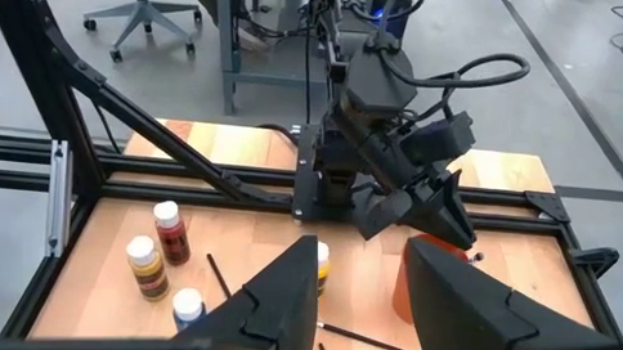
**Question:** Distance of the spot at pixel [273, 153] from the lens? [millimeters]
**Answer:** Estimated at 731 mm.

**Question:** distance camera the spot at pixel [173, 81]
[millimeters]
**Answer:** It's roughly 2253 mm from the lens.

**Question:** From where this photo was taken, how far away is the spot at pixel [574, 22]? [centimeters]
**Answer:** The depth is 333.2 cm.

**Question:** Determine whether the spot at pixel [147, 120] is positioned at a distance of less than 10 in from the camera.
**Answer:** no

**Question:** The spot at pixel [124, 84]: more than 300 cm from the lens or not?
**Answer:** no

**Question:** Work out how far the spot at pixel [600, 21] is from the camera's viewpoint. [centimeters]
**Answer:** I'd estimate 339.8 cm.

